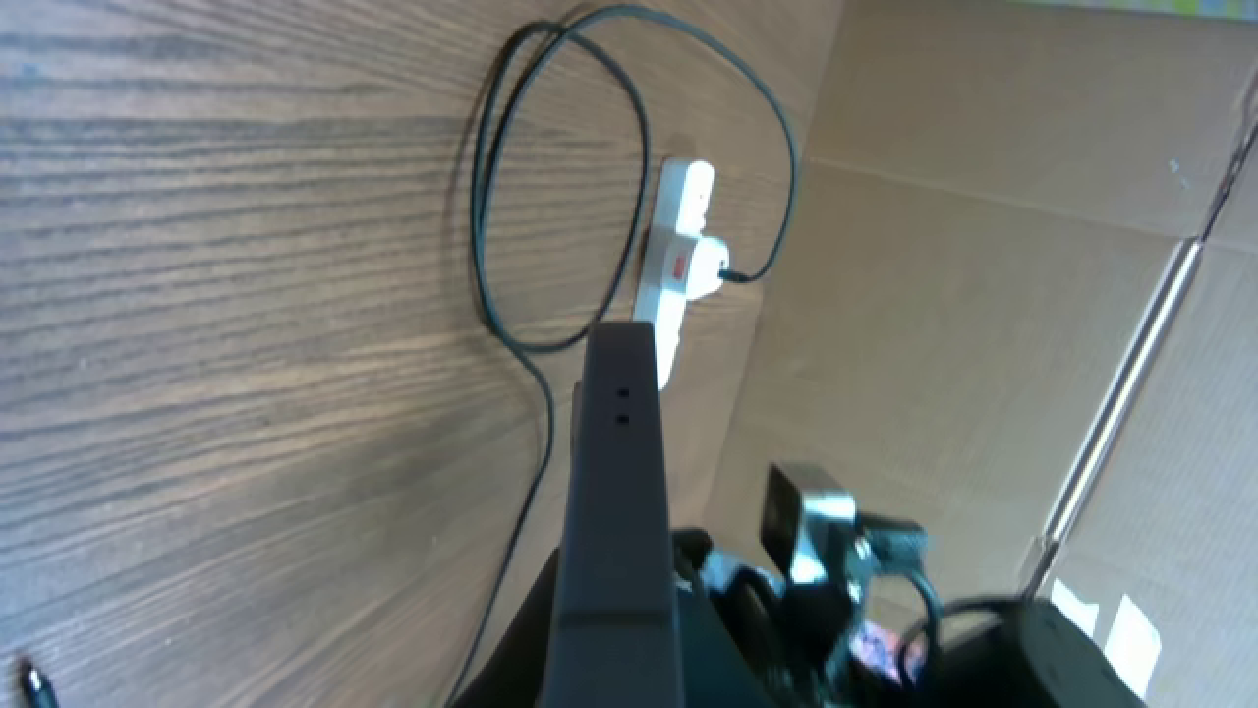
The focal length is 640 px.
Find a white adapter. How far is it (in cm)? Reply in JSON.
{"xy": [688, 256], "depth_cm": 50.1}
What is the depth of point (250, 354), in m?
0.26
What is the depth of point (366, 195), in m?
0.28
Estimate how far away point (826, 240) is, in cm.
85.5
